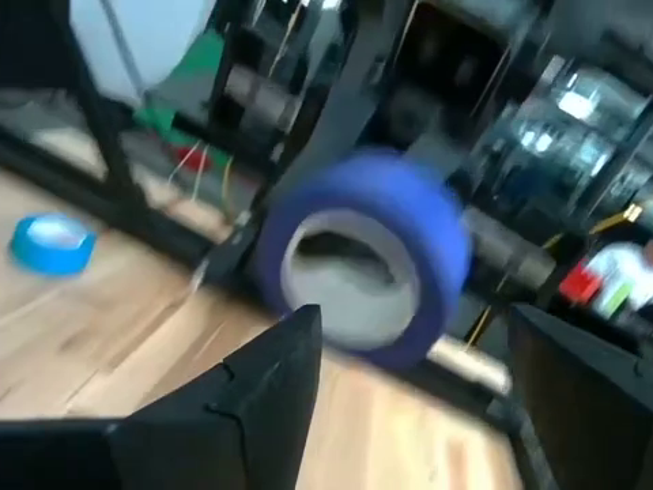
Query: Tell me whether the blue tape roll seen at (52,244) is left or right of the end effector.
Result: left
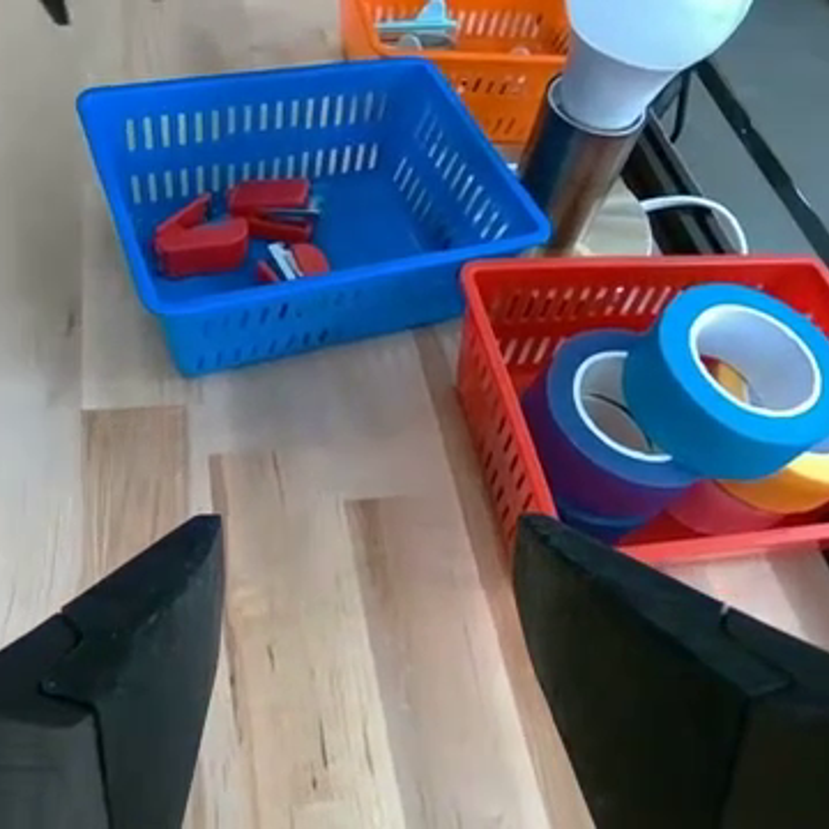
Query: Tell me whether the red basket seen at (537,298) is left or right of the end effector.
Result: right
